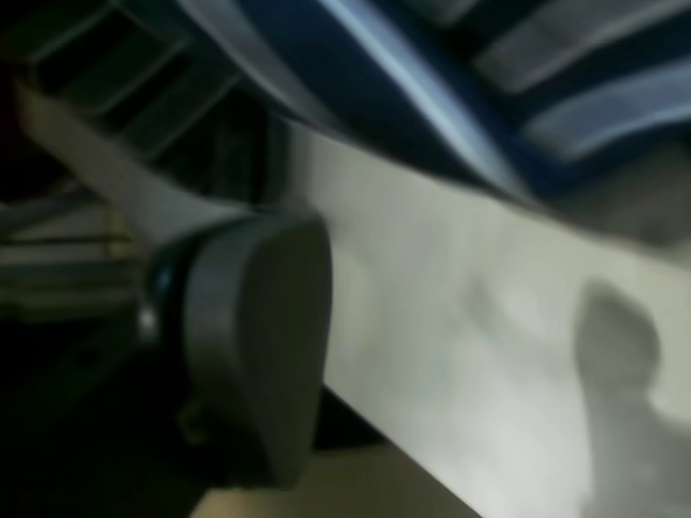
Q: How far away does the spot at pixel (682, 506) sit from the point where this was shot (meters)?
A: 0.182 m
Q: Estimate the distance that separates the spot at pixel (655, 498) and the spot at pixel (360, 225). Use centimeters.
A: 19.5 cm
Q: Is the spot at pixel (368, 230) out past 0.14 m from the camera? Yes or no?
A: yes
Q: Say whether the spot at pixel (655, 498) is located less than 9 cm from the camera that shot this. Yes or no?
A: no
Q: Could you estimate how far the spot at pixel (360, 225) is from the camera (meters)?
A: 0.333 m
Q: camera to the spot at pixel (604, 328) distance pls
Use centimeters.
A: 20.6 cm
